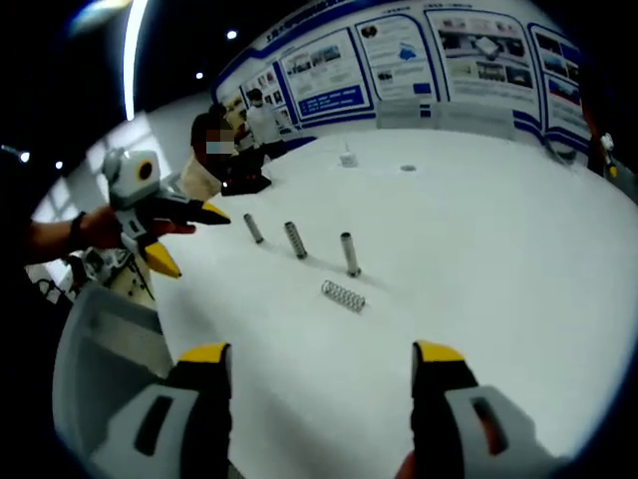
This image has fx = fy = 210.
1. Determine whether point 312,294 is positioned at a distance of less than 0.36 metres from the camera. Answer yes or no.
yes
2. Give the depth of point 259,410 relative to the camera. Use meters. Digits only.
0.14
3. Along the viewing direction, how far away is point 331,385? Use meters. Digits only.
0.15
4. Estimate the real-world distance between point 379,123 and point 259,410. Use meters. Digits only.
2.12
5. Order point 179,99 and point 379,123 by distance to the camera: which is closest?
point 379,123
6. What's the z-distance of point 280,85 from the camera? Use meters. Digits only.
2.30
